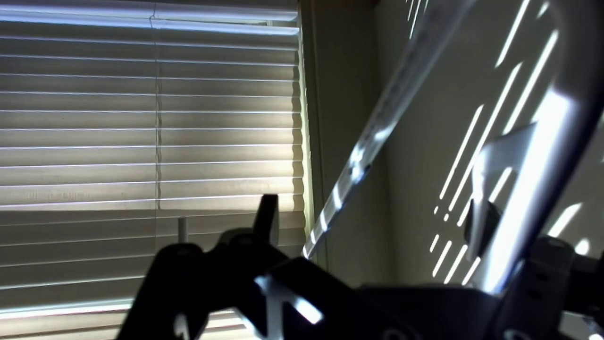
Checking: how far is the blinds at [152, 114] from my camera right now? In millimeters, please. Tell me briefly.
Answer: The blinds at [152, 114] sits 427mm from the camera.
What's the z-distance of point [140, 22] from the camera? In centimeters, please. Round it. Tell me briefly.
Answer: Point [140, 22] appears at a camera distance of 44cm.
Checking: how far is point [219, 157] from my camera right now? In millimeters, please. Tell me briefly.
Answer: Point [219, 157] lies at roughly 432mm from the camera.
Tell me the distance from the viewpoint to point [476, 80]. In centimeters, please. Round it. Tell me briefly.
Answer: The distance between the lens and point [476, 80] is 28cm.
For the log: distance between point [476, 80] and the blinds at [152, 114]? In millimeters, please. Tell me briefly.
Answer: The blinds at [152, 114] lies at a distance from point [476, 80] of about 358mm.
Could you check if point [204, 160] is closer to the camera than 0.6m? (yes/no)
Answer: yes
